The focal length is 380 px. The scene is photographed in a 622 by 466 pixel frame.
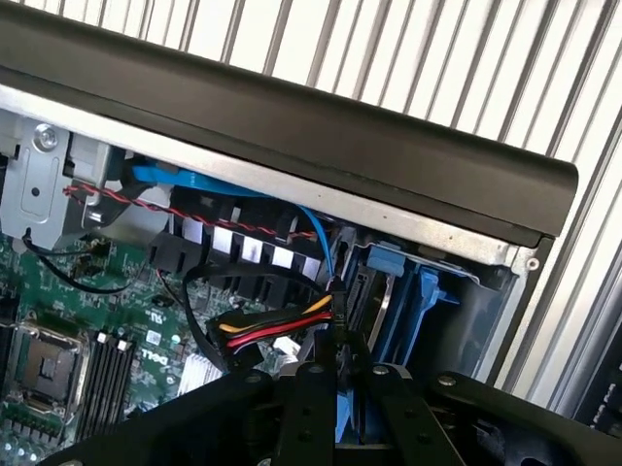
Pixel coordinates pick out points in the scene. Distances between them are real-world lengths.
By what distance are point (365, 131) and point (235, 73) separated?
6.2 centimetres

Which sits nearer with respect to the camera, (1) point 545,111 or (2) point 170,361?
(1) point 545,111

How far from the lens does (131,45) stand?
167mm

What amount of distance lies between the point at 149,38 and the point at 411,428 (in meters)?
0.374

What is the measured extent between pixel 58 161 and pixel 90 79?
0.109 metres

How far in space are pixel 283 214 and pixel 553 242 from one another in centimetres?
13.7

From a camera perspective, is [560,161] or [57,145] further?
[57,145]

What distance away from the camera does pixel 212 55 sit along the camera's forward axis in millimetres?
330

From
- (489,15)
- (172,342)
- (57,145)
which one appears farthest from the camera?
(172,342)

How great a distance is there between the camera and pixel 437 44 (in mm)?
305

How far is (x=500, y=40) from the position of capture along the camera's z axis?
11.75 inches

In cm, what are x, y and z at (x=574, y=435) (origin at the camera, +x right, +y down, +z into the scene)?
(5.3, 4.0, 7.6)

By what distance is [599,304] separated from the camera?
1.026 feet

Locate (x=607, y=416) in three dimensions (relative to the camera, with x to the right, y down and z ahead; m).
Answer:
(0.229, 0.139, 0.291)

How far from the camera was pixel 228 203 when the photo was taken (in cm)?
22.8

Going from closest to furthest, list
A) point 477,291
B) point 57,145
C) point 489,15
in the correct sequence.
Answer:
point 477,291, point 57,145, point 489,15

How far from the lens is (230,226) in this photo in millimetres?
228

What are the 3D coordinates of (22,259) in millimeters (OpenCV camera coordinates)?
(-272, 21, 357)

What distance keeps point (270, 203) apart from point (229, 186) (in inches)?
2.15

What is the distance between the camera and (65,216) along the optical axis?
0.832 ft

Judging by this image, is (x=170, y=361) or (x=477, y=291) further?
(x=170, y=361)

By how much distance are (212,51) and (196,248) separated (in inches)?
7.35

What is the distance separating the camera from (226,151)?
0.163 m
